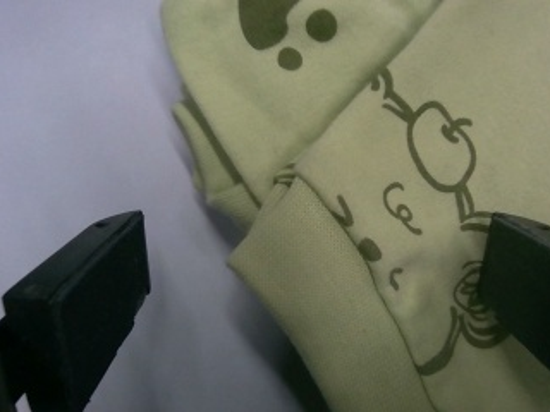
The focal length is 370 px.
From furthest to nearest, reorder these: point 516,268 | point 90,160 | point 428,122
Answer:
point 90,160, point 428,122, point 516,268

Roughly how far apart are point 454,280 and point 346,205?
0.117 feet

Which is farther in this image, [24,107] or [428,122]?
[24,107]

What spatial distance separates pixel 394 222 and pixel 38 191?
127 mm

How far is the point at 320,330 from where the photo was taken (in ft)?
0.249

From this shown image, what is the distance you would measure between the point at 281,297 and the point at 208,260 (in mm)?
54

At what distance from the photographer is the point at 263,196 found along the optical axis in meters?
0.092

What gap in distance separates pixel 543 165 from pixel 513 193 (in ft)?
0.038

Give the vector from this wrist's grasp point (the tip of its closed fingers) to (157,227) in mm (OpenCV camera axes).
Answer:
(-50, 1, 17)

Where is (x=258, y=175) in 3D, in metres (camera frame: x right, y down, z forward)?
(-0.004, -0.007, 0.093)

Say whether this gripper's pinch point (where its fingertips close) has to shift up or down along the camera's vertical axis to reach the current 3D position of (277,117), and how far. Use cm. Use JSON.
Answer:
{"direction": "up", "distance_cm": 2.9}

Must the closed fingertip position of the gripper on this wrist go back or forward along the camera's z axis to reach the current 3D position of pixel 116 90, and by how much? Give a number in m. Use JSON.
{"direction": "forward", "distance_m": 0.033}

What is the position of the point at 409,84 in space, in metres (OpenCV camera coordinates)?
(0.033, -0.030, 0.091)

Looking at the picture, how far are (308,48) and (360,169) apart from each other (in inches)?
1.34

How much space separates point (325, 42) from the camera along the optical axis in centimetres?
9.3

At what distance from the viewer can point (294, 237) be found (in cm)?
7.7

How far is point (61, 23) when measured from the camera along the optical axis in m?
0.158

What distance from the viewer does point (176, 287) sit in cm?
12.3

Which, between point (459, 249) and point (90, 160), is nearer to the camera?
point (459, 249)

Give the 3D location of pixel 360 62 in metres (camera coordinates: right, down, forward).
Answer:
(0.021, -0.036, 0.093)

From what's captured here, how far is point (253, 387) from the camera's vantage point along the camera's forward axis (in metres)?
0.112

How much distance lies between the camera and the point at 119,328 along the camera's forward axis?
80 millimetres

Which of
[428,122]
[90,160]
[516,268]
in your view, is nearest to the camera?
[516,268]

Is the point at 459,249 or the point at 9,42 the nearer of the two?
the point at 459,249

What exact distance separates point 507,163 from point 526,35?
3.8 cm

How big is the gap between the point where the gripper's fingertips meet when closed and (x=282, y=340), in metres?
0.036

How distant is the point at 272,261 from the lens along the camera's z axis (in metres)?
0.076
